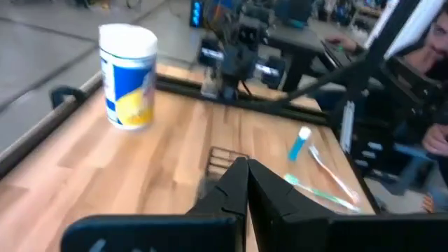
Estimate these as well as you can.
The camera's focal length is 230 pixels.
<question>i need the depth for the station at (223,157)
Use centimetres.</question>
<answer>Its depth is about 53.5 centimetres.</answer>
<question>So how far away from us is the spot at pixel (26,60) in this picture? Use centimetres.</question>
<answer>Close to 222.0 centimetres.</answer>
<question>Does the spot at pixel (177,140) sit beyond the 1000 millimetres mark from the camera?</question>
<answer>No</answer>
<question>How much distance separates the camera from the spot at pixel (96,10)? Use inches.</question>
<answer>Close to 142.7 inches.</answer>
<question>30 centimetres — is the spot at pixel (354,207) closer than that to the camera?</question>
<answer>No</answer>
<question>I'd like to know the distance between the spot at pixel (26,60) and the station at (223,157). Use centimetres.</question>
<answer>I get 269.5 centimetres.</answer>
